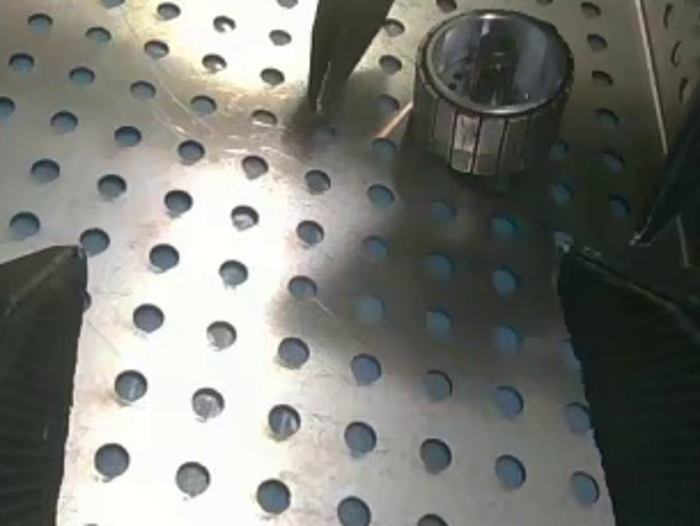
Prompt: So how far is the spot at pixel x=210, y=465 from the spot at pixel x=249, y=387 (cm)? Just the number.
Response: 1.7

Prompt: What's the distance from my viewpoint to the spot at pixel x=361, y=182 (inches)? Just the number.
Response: 8.2

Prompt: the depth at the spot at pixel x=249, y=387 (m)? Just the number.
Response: 0.172

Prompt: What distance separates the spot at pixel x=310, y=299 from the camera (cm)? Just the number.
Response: 18.7

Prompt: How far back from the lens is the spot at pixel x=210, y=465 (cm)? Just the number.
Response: 16.2

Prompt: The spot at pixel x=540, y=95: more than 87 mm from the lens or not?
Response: Yes.

